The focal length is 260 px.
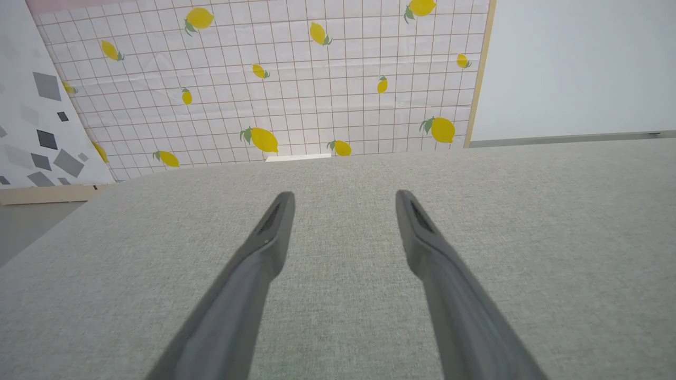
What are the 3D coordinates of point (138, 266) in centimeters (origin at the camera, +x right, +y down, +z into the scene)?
(-16.3, 6.2, 20.9)

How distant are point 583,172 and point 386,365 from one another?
0.30m

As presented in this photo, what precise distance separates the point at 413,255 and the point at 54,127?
1.23 metres

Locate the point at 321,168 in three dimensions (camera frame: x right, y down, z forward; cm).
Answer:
(-2.1, -2.8, 33.3)

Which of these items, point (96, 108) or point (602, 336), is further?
point (96, 108)

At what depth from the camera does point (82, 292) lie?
0.624 feet

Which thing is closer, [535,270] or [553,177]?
[535,270]

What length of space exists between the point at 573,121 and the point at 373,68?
0.88m

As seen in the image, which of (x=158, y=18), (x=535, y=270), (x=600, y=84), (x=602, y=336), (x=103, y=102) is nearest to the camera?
(x=602, y=336)

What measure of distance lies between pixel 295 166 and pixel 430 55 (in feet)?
2.03

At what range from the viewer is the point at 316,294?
17.4cm

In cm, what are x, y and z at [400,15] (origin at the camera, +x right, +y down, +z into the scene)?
(16.8, -47.3, 67.8)

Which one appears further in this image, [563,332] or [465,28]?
[465,28]

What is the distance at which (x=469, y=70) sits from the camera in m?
0.76

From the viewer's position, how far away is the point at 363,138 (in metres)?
0.87

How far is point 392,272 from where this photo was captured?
0.18 metres

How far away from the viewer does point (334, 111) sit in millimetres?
816

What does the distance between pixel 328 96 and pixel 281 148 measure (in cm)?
23.7

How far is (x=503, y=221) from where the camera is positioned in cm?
21.3

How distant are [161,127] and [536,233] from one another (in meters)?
1.00

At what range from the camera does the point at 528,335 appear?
13.9 cm

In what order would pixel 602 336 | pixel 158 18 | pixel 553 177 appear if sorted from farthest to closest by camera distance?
pixel 158 18
pixel 553 177
pixel 602 336

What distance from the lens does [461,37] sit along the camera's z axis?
708mm
